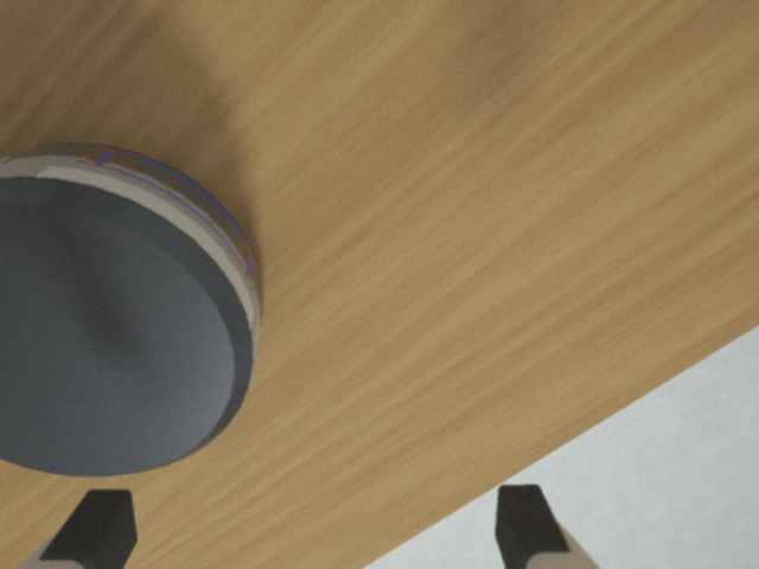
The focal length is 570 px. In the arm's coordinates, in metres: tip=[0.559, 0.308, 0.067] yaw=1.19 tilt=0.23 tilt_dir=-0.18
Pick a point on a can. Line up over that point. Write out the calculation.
Can: at (118, 312)
Where the gripper would land: (321, 351)
Offset right in the picture ≈ -0.044 m
Offset up in the picture ≈ 0.038 m
Picture right, in the arm's axes = (cos(yaw), sin(yaw)) = (cos(1.19), sin(1.19)) = (0.372, 0.928)
Picture up, in the arm's axes = (-sin(yaw), cos(yaw)) = (-0.928, 0.372)
Move = offset right · picture right + offset up · picture up = -0.044 · (0.372, 0.928) + 0.038 · (-0.928, 0.372) = (-0.052, -0.027) m
Goal = tip + move = (0.559, 0.308) + (-0.052, -0.027) = (0.507, 0.281) m
Length of the move = √((-0.052)² + (-0.027)²) = 0.059 m
Lined up to begin with (within 0.02 m)? 0.059 ≥ 0.02, so no
